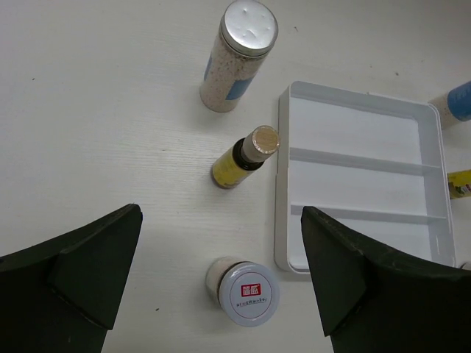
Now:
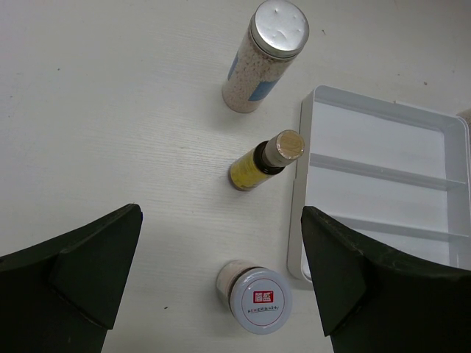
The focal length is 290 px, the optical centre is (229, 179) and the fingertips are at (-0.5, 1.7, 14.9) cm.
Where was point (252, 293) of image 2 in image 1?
[239, 287]
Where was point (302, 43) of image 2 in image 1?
[272, 40]
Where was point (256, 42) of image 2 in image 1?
[227, 42]
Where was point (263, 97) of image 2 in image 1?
[240, 95]
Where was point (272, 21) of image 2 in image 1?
[242, 21]
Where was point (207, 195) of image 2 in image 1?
[191, 195]
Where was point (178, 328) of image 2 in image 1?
[171, 328]
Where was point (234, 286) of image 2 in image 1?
[222, 282]
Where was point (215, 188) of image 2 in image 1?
[199, 188]
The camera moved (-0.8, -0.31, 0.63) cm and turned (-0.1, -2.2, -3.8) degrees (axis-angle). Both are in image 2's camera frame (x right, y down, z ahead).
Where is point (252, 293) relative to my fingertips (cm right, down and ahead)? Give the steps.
Same point in image 1: (239, 287)
Lens distortion: small
With the camera's turn undone = (239, 287) rotated by (0.1, 2.2, 3.8) degrees = (243, 287)
Disparity in x = 243 - 252 = -9 px, too small to triangulate
Depth: about 27.7 cm
Right of the camera = (x - centre x) * depth / focal length = (252 - 229) * 27.7 / 290 = 2.2 cm
Down from the camera = (y - centre y) * depth / focal length = (293 - 179) * 27.7 / 290 = 10.9 cm
Offset = (right, down, depth) - fingertips = (2.2, 10.9, 27.7) - (-0.5, 1.7, 14.9) = (2.7, 9.2, 12.8) cm
Would closing now pinch that exact spot? no
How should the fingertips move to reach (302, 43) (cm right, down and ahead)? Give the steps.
Same point in image 1: (272, 40)
Lens distortion: small
With the camera's turn undone = (272, 40) rotated by (0.1, 2.2, 3.8) degrees = (293, 42)
Disparity in x = 293 - 302 = -9 px, too small to triangulate
Depth: about 27.8 cm
Right of the camera: about 7.0 cm
Down from the camera: about -13.2 cm
Offset = (right, down, depth) - fingertips = (7.0, -13.2, 27.8) - (-0.5, 1.7, 14.9) = (7.5, -14.9, 12.9) cm
Would closing now pinch that exact spot? no
